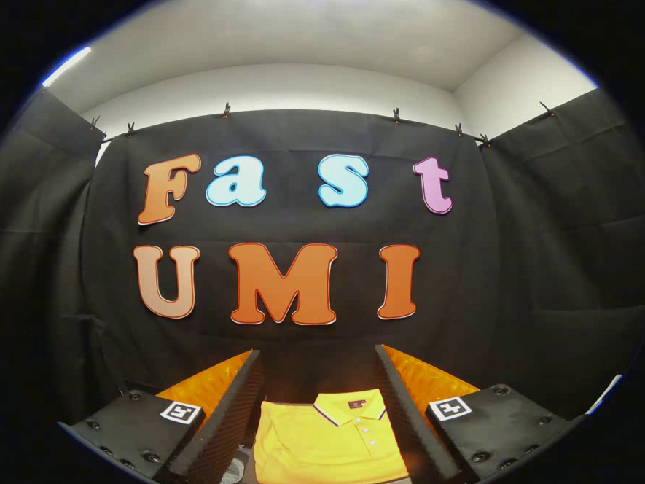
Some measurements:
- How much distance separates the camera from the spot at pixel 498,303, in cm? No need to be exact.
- 92 cm or so.
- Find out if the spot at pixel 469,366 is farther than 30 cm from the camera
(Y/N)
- Y
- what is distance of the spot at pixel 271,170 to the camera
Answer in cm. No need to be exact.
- I'd estimate 89 cm.
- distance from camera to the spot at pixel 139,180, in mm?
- Somewhere near 795 mm.
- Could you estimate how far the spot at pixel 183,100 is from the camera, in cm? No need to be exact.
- It's about 99 cm away.
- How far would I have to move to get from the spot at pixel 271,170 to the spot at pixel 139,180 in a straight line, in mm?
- Around 642 mm.
